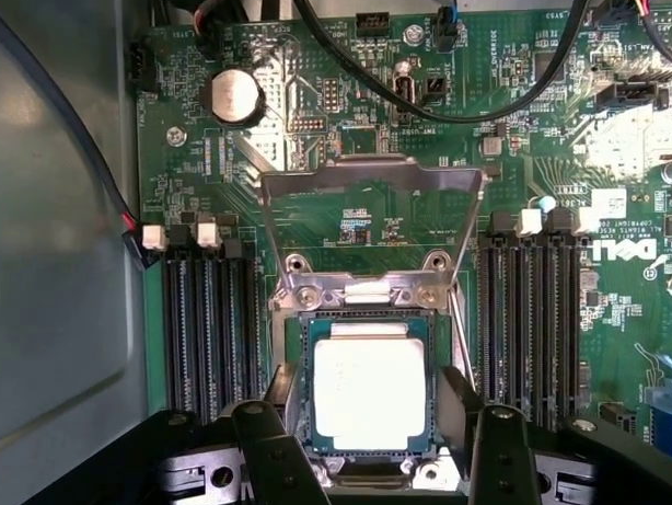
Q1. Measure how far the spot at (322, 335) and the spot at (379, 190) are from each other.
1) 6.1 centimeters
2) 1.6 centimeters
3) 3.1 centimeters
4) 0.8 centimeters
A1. 1

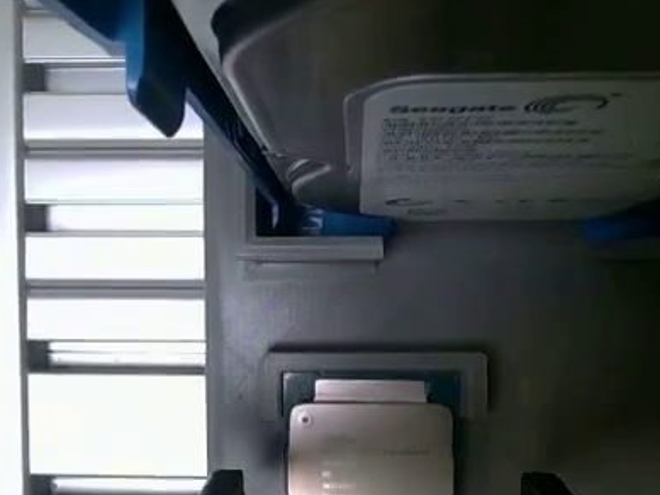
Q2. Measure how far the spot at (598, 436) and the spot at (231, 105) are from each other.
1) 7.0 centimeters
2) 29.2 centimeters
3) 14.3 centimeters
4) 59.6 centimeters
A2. 3

